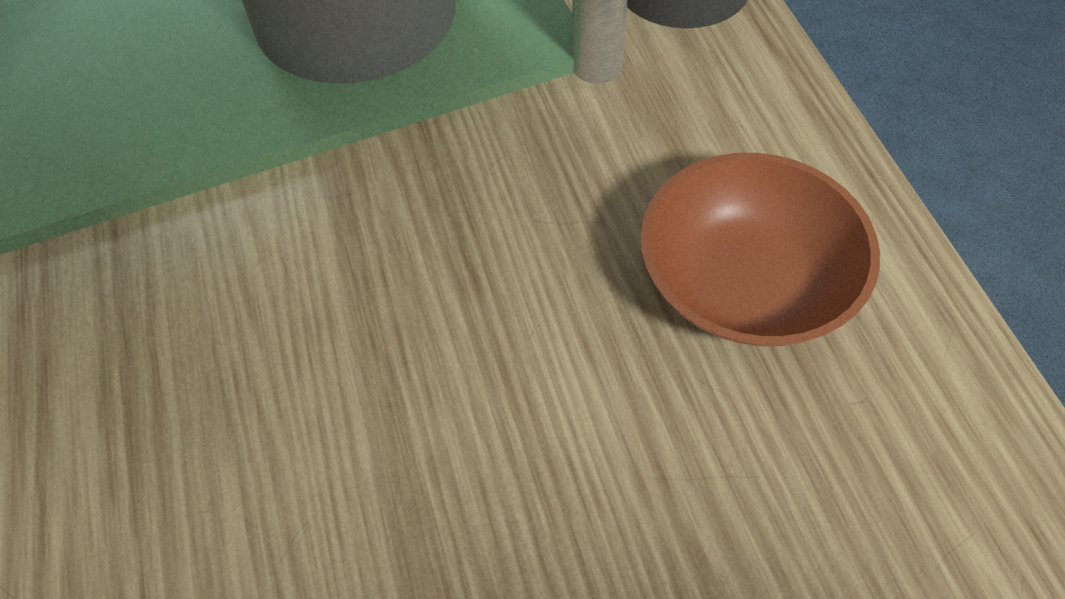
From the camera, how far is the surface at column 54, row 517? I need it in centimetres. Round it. Somewhere near 29 centimetres.
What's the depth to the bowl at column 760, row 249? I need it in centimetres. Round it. I'd say 33 centimetres.
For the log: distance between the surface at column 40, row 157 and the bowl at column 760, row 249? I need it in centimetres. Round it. 27 centimetres or so.
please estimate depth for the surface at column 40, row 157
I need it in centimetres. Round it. 35 centimetres.
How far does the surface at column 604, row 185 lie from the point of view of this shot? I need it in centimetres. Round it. 35 centimetres from the camera.
